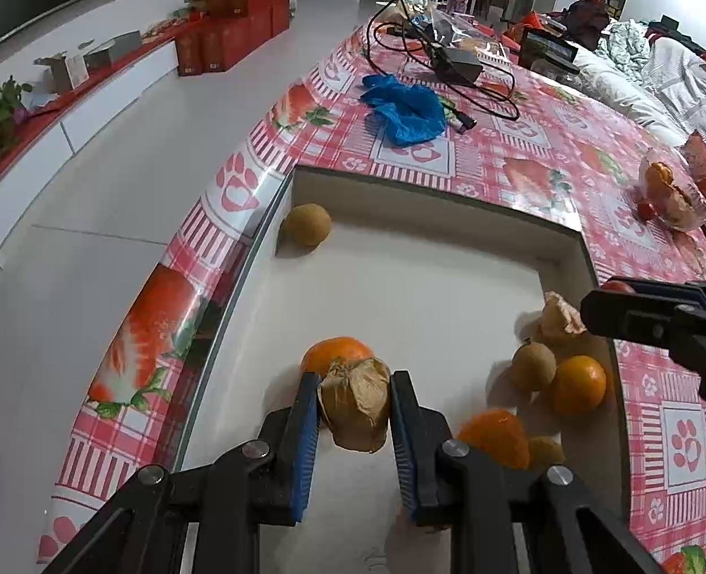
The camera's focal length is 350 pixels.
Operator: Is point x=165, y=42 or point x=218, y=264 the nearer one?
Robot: point x=218, y=264
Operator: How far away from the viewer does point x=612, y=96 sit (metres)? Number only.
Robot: 1.218
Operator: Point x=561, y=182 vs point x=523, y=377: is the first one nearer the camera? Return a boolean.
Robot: False
